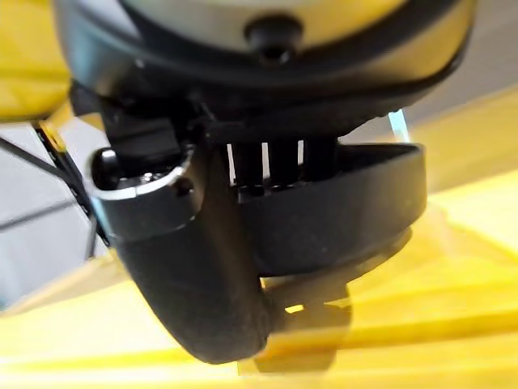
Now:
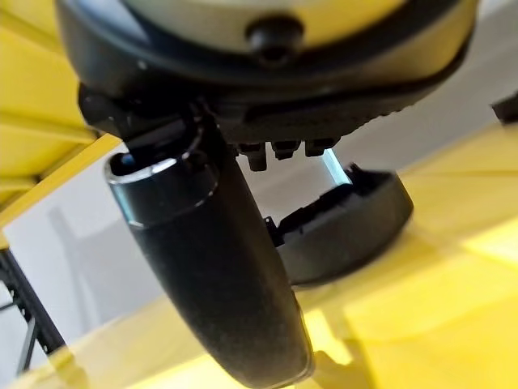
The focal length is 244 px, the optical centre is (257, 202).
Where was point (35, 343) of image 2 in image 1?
[95, 234]
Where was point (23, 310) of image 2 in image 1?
[84, 207]
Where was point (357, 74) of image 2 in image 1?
on the gripper
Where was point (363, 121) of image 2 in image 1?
on the gripper
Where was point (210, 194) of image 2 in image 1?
on the gripper
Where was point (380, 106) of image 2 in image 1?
on the gripper
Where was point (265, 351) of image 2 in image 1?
moved
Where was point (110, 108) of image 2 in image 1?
on the gripper
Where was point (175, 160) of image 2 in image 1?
moved
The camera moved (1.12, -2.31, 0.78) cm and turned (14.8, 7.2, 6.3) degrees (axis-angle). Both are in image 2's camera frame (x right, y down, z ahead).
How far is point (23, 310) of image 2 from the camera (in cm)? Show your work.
In image 1: (84, 207)
Lens distortion: small
With the camera's turn undone = (84, 207) rotated by (-14.8, -7.2, -6.3) degrees = (27, 301)
Parallax in y = 301 - 310 = -9 px, too small to triangulate
Depth by eye: about 63.3 cm
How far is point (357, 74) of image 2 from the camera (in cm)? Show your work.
In image 1: it moves with the camera, so can't triangulate
Depth by eye: about 4.8 cm
